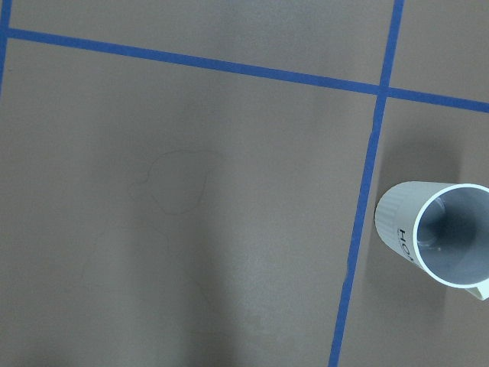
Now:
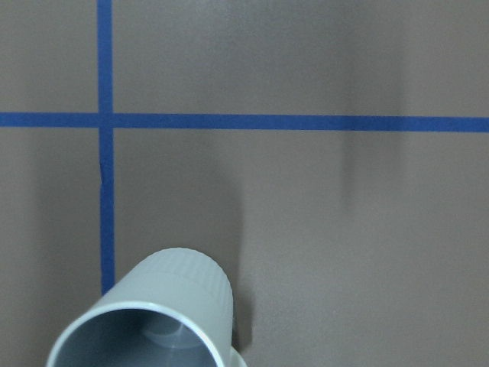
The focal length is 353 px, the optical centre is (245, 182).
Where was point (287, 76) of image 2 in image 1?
out of view
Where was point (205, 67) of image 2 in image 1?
[454, 66]
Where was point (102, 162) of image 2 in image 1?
[375, 118]
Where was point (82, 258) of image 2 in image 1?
[347, 181]
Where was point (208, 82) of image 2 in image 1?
[454, 76]
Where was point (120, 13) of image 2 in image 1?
[405, 23]
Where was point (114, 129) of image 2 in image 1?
[387, 98]
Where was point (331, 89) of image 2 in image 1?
out of view
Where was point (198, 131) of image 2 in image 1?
[442, 107]
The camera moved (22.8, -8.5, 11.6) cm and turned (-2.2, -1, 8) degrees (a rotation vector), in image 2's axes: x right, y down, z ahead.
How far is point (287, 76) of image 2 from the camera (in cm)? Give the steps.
Match in image 1: out of view, so can't triangulate
Depth by eye ~ 23.7 cm
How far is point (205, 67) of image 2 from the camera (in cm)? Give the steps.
Match in image 1: (454, 66)
Lens distortion: small
With the camera's turn undone = (454, 66) rotated by (2.2, 1, -8) degrees = (446, 20)
Shift in x = 446 - 205 = 241 px
Pixels from centre = 446 - 245 = 201 px
Depth = (focal length * move right - pixels from centre * move ahead) / shift = (353 * 22.8 - 201 * 11.6) / 241 = (8048.4 - 2331.6) / 241 = 5716.8 / 241 = 23.7 cm
